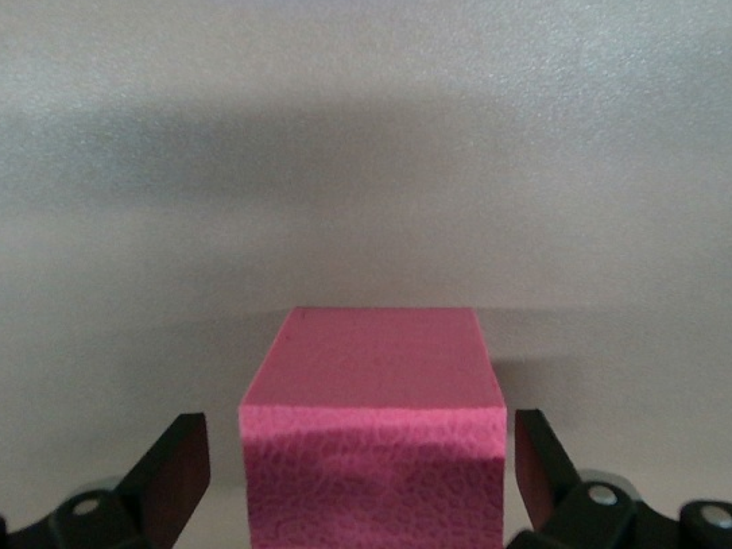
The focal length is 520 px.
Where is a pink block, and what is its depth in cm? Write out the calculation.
Location: (374, 414)
Opposite edges: (240, 428), (504, 428)
Span in pixels = 504 - 240 = 264 px
Real span ≈ 5.8 cm
Distance = focal length × real span / span in pixels = 520 × 5.8 / 264 = 11.4 cm
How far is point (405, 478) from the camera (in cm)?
11.5
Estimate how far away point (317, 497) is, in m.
0.117
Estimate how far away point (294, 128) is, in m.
0.154
